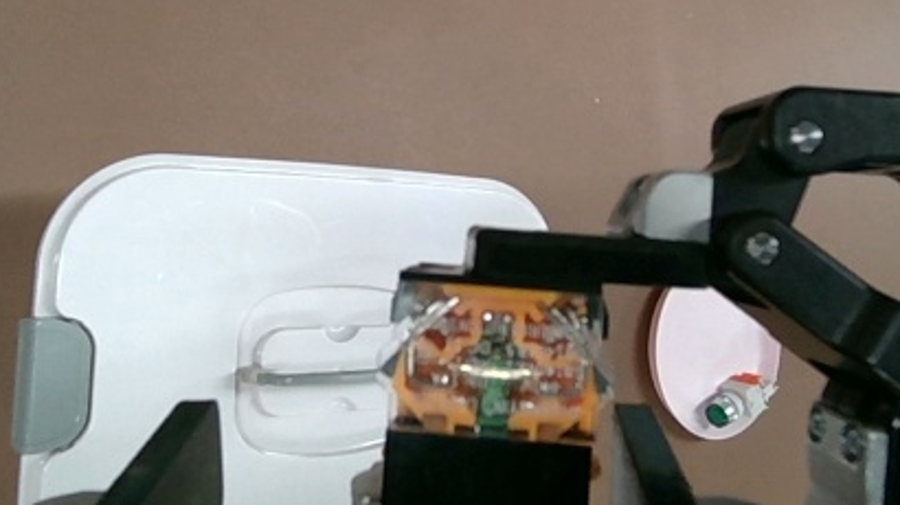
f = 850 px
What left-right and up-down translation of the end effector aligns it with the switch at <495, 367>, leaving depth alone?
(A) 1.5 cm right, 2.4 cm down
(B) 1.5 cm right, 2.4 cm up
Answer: (B) 1.5 cm right, 2.4 cm up
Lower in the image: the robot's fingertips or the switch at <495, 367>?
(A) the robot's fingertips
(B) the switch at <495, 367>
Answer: (A) the robot's fingertips
